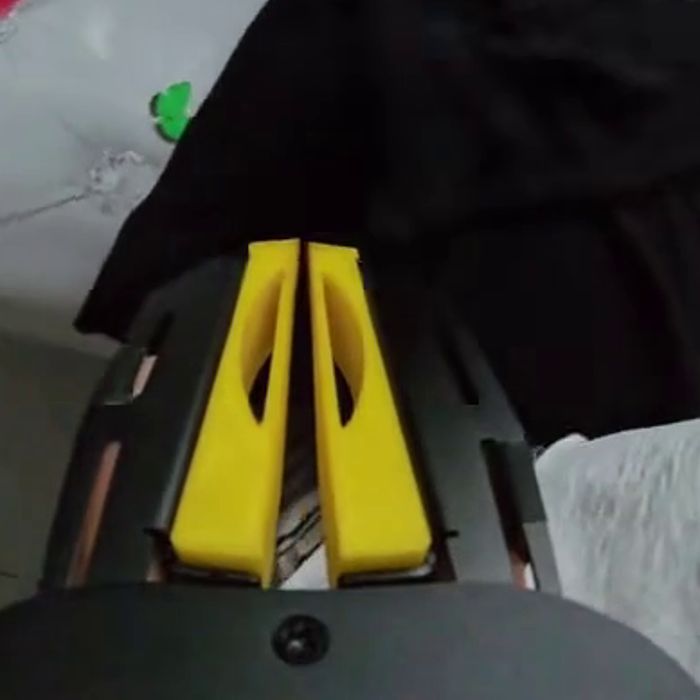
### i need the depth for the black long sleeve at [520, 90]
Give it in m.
0.343 m

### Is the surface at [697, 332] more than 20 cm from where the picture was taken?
yes

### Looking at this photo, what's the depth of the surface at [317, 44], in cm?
28.9 cm

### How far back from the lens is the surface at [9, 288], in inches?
9.5 in

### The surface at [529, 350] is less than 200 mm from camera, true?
no

